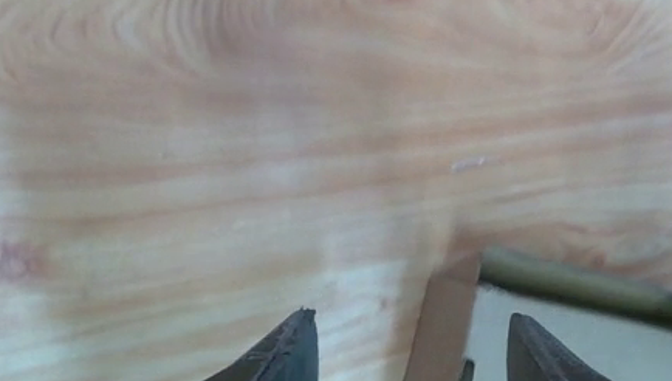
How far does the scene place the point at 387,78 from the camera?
203 mm

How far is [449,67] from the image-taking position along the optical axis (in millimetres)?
210

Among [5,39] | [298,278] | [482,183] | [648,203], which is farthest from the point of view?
[648,203]

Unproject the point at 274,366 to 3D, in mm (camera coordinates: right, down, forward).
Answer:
(-10, 28, 107)

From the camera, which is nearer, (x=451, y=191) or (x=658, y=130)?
(x=451, y=191)

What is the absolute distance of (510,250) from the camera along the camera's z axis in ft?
0.72

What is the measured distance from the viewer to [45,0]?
0.558 feet

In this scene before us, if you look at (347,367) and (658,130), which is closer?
(347,367)

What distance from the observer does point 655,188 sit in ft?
0.80

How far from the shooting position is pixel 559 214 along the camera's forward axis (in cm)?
22.8

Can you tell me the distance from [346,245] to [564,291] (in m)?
0.08

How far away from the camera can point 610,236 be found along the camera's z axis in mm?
237

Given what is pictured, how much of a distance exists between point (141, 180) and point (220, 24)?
46 millimetres

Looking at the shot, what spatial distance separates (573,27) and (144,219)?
0.503 ft

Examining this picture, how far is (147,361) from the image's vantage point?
0.590 feet

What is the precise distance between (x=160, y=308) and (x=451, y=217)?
3.60 inches

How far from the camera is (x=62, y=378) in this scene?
6.79 inches

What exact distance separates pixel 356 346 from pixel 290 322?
0.07 metres

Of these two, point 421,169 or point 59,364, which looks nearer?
point 59,364

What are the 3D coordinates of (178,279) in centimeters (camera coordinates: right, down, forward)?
(-4.1, 2.4, 18.2)

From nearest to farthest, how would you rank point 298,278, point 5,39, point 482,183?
point 5,39 → point 298,278 → point 482,183

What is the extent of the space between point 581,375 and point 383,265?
10.6cm

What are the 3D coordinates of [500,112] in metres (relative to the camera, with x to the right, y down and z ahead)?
(0.054, -0.025, 0.218)
